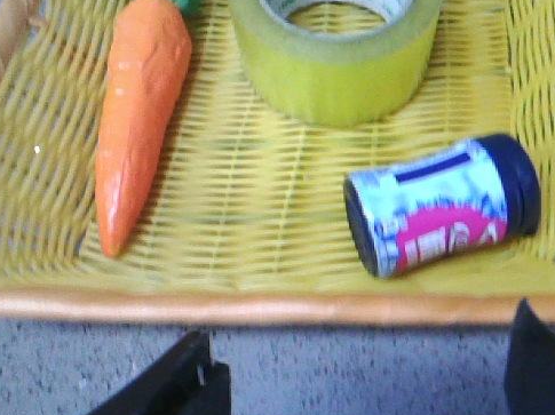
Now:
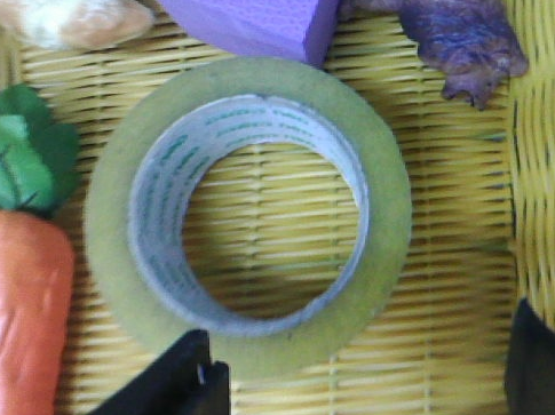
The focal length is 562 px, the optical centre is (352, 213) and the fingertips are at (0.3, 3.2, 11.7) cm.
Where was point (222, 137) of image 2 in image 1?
out of view
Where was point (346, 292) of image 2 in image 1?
[397, 23]
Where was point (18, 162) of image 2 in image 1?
out of view
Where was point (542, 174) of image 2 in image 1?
[530, 13]
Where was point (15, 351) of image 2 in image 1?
[152, 73]
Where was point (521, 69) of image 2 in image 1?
out of view
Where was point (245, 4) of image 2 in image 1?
out of view
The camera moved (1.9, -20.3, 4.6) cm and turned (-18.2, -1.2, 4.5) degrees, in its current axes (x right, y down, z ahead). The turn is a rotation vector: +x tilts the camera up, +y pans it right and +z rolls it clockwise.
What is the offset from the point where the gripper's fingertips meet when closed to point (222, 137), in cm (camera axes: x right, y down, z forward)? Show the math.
In image 1: out of view, so can't triangulate
Estimated depth ~ 22.6 cm
Right of the camera = (x - centre x) * depth / focal length = (222 - 352) * 22.6 / 562 = -5.2 cm
Down from the camera = (y - centre y) * depth / focal length = (137 - 213) * 22.6 / 562 = -3.1 cm
Offset = (right, down, depth) - fingertips = (-5.2, -3.1, 22.6) - (0.3, 3.2, 11.7) = (-5.5, -6.3, 10.9) cm
Between the fingers? no
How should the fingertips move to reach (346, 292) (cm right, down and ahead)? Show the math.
In image 1: (397, 23)
Lens distortion: small
With the camera's turn undone = (397, 23) rotated by (18.2, 1.2, -4.5) degrees = (393, -213)
Shift in y = -213 - 292 = -505 px
Pixels from centre = -213 - 213 = -426 px
Depth = (focal length * move down - pixels from centre * move ahead) / shift = (562 * (-20.3) - (-426) * 4.6) / (-505) = (-11408.6 - (-1959.6)) / (-505) = -9449 / (-505) = 18.7 cm
Right of the camera = (x - centre x) * depth / focal length = (346 - 352) * 18.7 / 562 = -0.2 cm
Down from the camera = (y - centre y) * depth / focal length = (292 - 213) * 18.7 / 562 = 2.6 cm
Offset = (right, down, depth) - fingertips = (-0.2, 2.6, 18.7) - (0.3, 3.2, 11.7) = (-0.5, -0.6, 7.0) cm
Between the fingers? no
